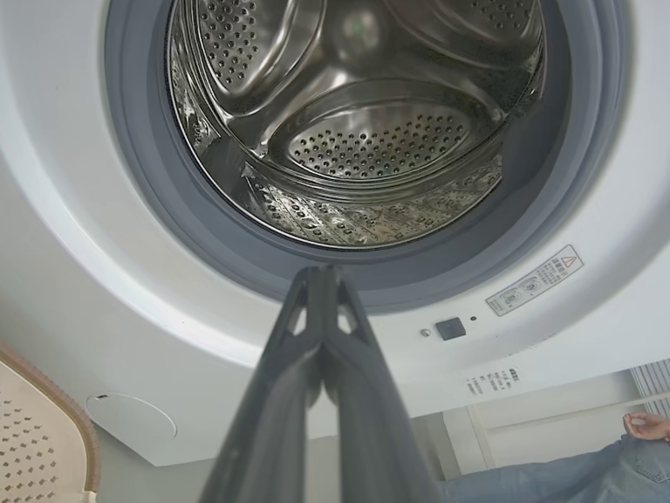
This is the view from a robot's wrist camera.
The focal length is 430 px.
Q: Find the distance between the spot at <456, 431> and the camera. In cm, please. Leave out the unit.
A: 202.4
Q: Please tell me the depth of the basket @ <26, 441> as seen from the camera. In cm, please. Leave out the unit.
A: 39.5
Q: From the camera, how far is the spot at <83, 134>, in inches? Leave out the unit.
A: 12.3
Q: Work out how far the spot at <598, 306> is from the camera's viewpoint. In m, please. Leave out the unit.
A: 0.345
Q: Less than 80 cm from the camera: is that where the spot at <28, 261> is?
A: yes
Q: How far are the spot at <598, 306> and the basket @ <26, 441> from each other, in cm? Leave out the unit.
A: 52.4
